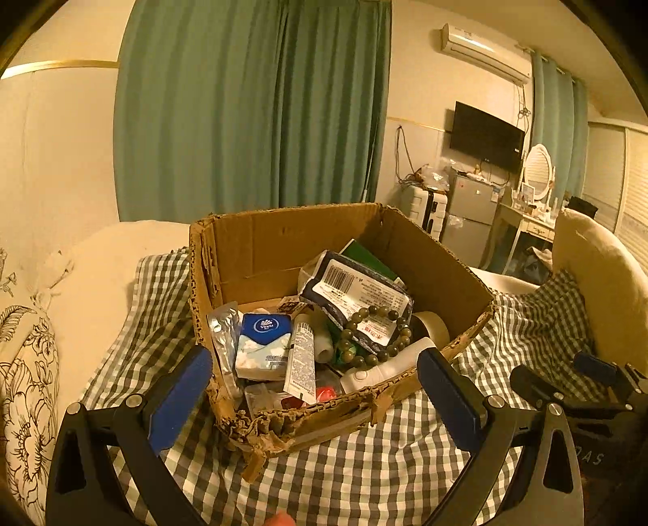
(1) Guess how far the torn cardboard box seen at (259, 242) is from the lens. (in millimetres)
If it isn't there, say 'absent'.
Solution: 301 mm
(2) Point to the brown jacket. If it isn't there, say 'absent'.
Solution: absent
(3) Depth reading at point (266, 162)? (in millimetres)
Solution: 1934 mm
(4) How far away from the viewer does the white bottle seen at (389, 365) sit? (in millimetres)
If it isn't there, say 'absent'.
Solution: 211 mm
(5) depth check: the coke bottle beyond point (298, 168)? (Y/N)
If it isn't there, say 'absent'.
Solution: absent
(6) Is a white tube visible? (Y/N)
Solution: Y
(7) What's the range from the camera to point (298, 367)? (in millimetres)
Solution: 198 mm
